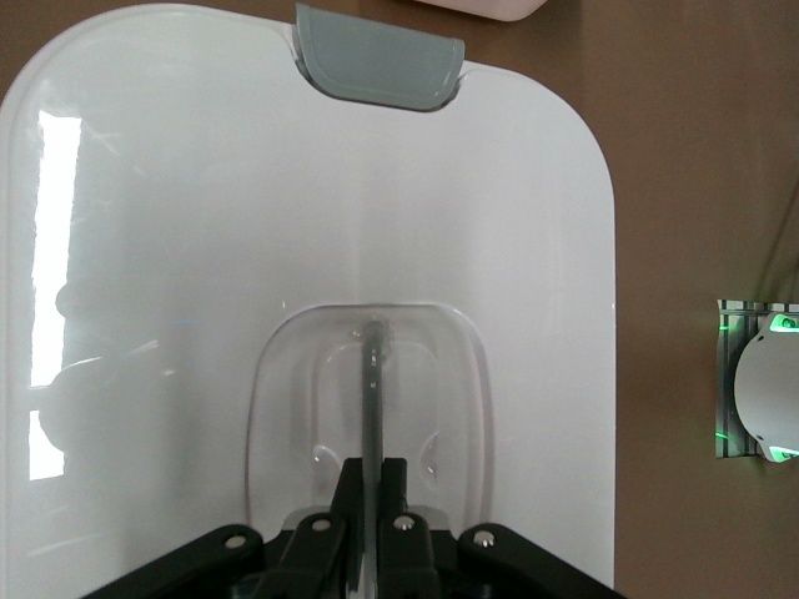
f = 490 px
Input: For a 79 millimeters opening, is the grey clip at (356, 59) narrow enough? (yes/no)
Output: Yes
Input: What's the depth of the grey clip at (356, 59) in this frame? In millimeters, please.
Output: About 188 millimeters.
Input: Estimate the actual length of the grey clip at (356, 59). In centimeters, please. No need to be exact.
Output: Estimated 6 centimeters.
